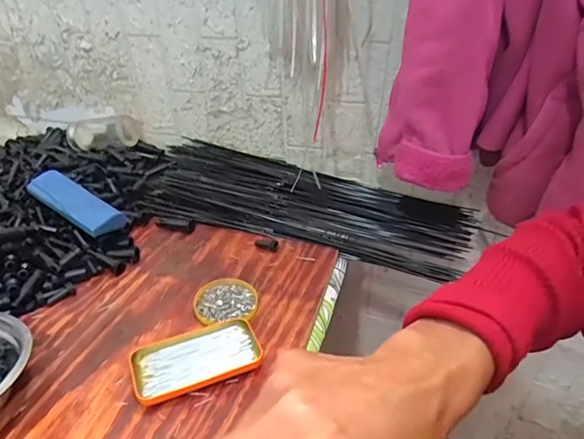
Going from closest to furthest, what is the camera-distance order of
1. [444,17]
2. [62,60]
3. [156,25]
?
[444,17], [156,25], [62,60]

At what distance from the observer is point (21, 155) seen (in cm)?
97.9

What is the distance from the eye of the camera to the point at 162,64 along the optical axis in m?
0.92

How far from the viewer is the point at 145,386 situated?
524mm

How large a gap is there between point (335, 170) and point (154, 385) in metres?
0.55

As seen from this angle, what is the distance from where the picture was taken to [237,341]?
0.58 metres

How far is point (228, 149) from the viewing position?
96.9 centimetres

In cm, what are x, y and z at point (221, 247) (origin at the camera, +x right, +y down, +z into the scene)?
(-11.4, 4.5, 75.2)

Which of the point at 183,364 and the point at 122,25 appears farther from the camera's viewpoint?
the point at 122,25

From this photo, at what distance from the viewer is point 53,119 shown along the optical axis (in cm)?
109.0

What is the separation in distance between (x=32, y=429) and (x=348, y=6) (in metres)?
0.68

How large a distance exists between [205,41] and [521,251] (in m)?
0.72

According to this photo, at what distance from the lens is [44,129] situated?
1111 mm

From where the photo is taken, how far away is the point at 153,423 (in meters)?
0.49

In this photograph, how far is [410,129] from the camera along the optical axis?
0.67 metres

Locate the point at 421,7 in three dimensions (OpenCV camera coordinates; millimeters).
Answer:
(151, -246, 542)

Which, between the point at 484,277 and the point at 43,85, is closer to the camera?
the point at 484,277

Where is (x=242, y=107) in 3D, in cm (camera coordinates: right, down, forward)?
(-9.7, -21.9, 91.4)

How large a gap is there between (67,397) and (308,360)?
0.39 m

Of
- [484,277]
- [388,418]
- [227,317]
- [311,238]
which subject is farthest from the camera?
[311,238]

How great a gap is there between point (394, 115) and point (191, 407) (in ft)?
1.73

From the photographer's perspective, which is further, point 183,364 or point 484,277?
point 183,364

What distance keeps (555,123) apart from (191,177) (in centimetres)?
61.6
